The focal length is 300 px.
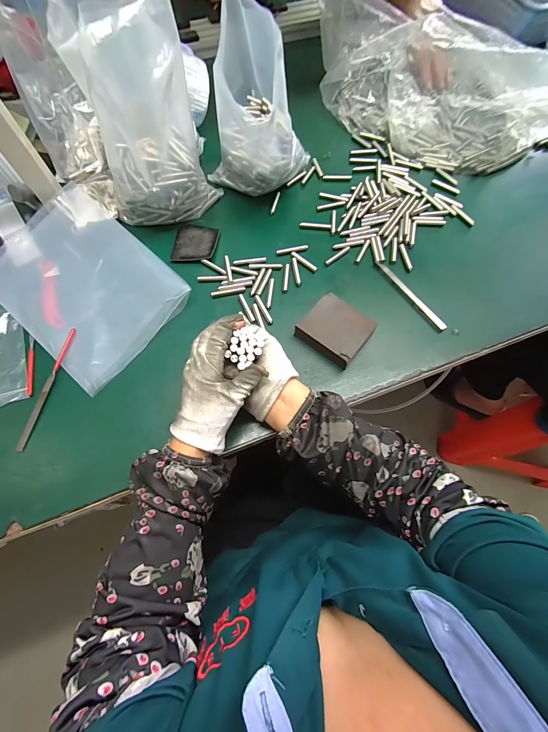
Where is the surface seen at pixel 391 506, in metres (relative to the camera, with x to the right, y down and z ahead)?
(0.116, 0.139, 0.300)

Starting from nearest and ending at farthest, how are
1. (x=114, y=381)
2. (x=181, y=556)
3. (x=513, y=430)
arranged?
(x=181, y=556) → (x=114, y=381) → (x=513, y=430)

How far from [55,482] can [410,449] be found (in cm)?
39.3

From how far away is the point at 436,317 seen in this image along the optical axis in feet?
1.322

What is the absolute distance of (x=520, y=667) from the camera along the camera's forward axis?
139 millimetres

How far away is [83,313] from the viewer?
0.412 m

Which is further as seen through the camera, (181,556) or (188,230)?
(188,230)

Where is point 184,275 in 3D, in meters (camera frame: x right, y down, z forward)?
(-0.131, -0.132, 0.440)

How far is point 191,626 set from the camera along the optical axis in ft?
0.906

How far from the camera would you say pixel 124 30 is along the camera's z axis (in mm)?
354

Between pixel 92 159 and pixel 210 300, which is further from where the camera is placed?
pixel 92 159

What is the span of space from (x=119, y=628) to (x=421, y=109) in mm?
836

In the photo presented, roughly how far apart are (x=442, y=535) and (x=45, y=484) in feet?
1.320

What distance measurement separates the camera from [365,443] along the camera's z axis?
309 mm

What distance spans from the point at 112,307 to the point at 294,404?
0.285 m

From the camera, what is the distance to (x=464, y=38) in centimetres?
44.1

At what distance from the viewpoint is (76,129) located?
1.576 ft

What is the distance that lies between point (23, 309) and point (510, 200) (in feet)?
2.683

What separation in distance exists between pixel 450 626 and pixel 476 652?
1.4 cm

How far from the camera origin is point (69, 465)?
1.139 ft

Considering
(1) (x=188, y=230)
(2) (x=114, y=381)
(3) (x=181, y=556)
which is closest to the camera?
(3) (x=181, y=556)

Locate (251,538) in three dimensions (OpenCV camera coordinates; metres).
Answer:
(-0.034, 0.258, 0.452)

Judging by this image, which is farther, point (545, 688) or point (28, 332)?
point (28, 332)
